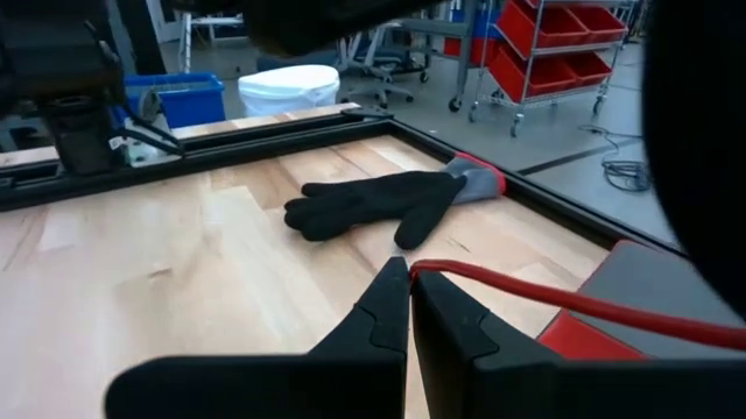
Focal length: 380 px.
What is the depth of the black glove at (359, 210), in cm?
34.7
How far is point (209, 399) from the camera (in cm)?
3.6
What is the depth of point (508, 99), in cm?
288.6
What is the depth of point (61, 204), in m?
0.370
